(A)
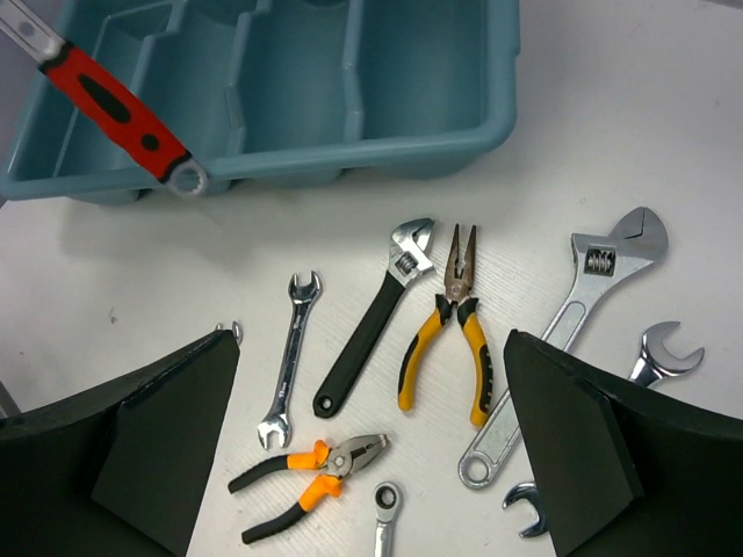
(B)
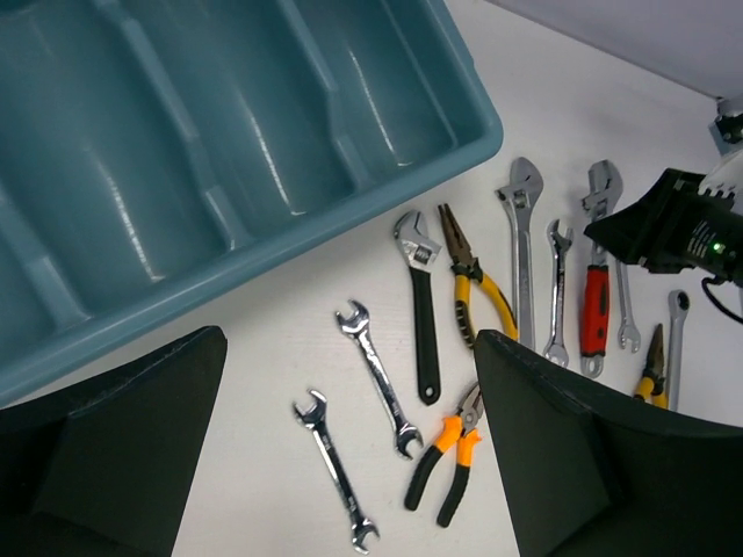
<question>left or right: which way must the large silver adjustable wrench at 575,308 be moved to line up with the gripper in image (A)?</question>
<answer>left</answer>
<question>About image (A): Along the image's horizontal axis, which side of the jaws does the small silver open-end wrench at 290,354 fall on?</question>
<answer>left</answer>
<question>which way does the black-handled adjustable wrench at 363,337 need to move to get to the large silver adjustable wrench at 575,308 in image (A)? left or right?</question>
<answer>right</answer>
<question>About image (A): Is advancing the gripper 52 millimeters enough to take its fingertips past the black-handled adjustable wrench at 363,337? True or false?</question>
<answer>false</answer>
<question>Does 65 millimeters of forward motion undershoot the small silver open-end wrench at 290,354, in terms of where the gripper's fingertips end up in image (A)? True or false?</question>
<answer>true</answer>
